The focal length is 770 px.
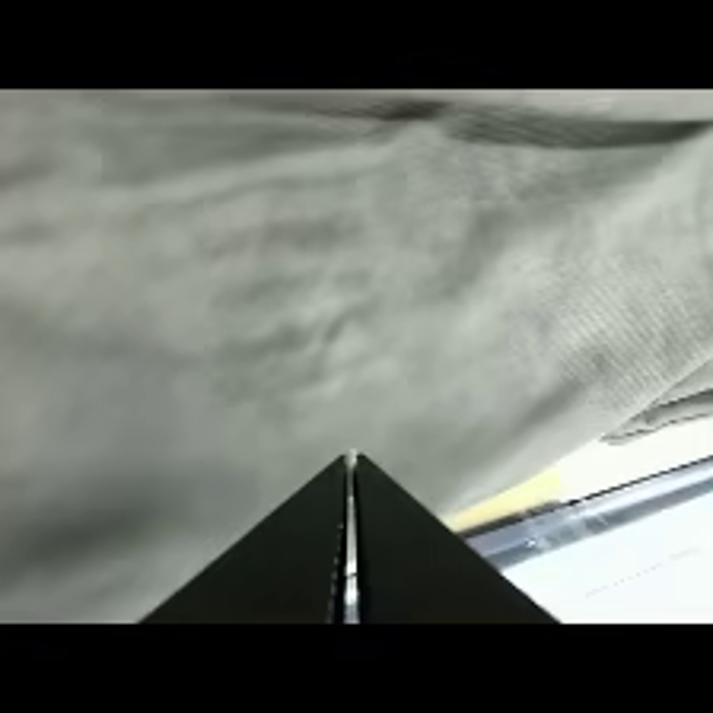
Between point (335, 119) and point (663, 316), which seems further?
point (663, 316)

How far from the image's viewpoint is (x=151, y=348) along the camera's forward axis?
26.0 cm

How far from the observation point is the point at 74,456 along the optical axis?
257 mm

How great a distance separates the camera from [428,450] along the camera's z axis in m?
0.331

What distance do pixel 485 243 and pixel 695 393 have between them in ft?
0.620

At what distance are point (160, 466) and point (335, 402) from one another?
2.83 inches

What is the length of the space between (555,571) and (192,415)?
0.245 meters

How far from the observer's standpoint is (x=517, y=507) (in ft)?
1.298

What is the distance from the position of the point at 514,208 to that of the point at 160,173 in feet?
0.494

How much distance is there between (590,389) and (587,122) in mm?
126

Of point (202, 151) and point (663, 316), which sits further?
point (663, 316)

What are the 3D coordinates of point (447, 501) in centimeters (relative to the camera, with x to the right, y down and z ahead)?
(5.2, 6.0, 34.4)

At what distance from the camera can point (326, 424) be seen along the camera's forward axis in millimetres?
302

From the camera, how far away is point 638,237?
0.364 m

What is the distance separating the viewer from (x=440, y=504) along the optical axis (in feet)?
1.126

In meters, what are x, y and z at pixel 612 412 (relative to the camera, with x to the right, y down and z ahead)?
(0.142, 0.022, 0.387)

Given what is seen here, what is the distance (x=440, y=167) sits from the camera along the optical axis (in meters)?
0.296

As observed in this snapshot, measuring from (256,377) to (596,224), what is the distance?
0.579ft

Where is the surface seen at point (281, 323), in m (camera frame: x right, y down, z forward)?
(-0.019, -0.017, 0.281)

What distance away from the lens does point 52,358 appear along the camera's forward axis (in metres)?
0.245
